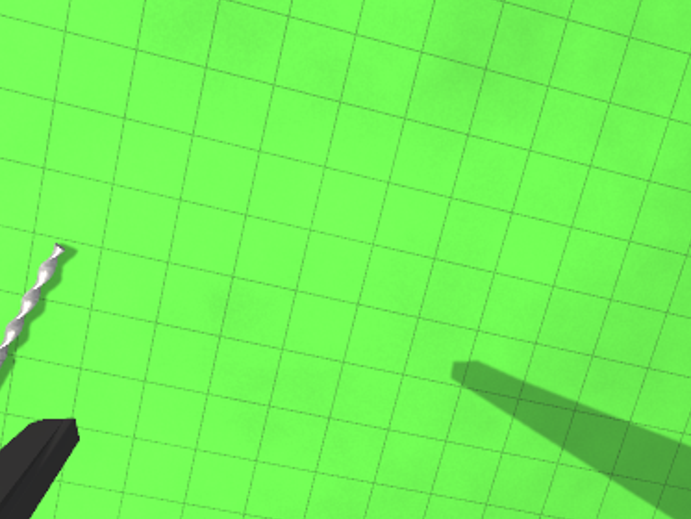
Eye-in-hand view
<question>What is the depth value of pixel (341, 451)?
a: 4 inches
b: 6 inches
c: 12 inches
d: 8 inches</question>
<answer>d</answer>
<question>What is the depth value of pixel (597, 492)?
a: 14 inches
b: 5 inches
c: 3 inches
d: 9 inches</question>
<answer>d</answer>
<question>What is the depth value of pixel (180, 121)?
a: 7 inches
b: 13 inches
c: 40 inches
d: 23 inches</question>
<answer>a</answer>
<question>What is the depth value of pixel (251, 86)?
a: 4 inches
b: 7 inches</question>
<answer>b</answer>
